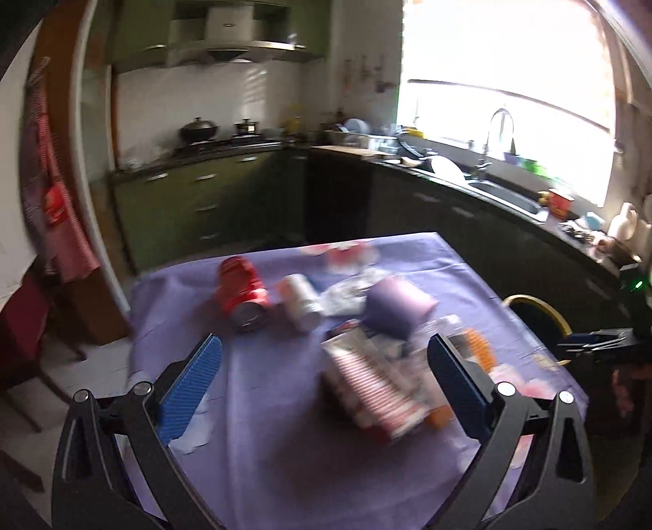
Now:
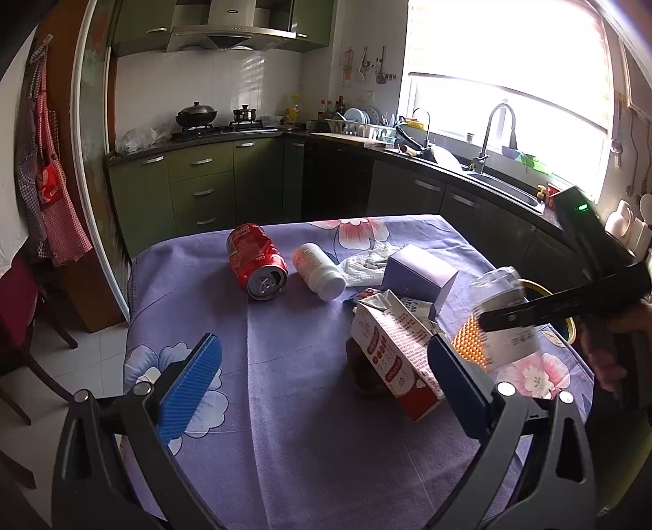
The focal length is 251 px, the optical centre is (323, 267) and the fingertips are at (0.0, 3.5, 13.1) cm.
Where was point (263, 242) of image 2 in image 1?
[248, 276]
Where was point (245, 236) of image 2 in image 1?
[233, 268]
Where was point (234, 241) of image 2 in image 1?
[223, 273]
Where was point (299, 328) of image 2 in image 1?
[280, 357]
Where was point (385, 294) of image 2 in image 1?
[352, 334]
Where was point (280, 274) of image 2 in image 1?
[263, 308]
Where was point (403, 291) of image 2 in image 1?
[379, 324]
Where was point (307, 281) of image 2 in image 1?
[289, 312]
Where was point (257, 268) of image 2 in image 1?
[240, 303]
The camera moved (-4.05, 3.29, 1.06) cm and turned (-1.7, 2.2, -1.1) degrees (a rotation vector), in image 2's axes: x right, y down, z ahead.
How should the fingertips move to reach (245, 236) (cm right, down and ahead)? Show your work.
Same point in image 1: (233, 268)
Lens distortion: too large to triangulate
Estimated depth ≈ 34.4 cm
Right of the camera ≈ -11.1 cm
Down from the camera ≈ -4.4 cm
From the fingertips = (right, down, depth) - fingertips = (-11.1, -4.4, 34.4) - (0.0, 3.5, 13.1) = (-11.1, -7.9, 21.3) cm
Between the fingers? no
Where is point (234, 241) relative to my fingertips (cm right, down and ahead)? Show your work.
Same point in image 1: (223, 273)
Lens distortion: too large to triangulate
Estimated depth ≈ 34.3 cm
Right of the camera ≈ -12.7 cm
Down from the camera ≈ -3.7 cm
From the fingertips = (right, down, depth) - fingertips = (-12.7, -3.7, 34.3) - (0.0, 3.5, 13.1) = (-12.7, -7.2, 21.2) cm
Between the fingers? no
